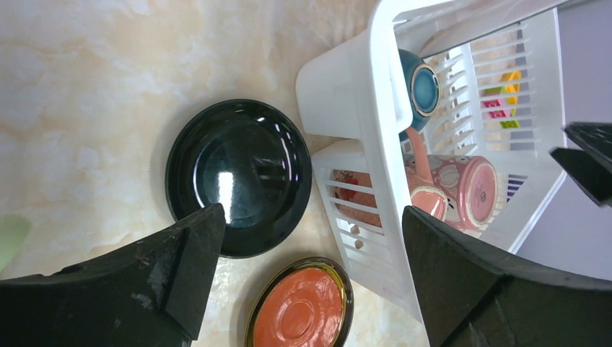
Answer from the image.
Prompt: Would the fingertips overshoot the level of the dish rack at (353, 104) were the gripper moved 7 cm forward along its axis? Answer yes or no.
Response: no

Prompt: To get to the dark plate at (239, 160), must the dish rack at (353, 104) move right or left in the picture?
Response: left

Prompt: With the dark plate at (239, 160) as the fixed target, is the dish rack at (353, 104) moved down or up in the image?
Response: down

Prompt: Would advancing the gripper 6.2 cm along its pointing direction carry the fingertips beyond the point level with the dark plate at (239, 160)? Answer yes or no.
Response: no

